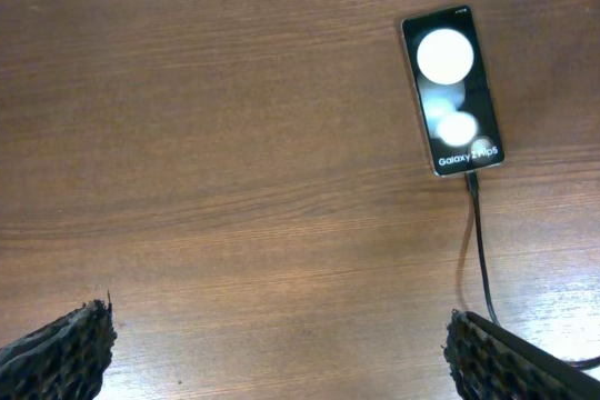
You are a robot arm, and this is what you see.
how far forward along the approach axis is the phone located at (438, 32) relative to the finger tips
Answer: roughly 13.3 inches
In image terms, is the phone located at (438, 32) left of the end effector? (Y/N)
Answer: N
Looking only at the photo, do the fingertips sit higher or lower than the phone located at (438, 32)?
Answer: lower
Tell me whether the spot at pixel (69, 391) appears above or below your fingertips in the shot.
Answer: below
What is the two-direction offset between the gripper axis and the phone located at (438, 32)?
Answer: right by 6.1 inches and up by 2.6 inches
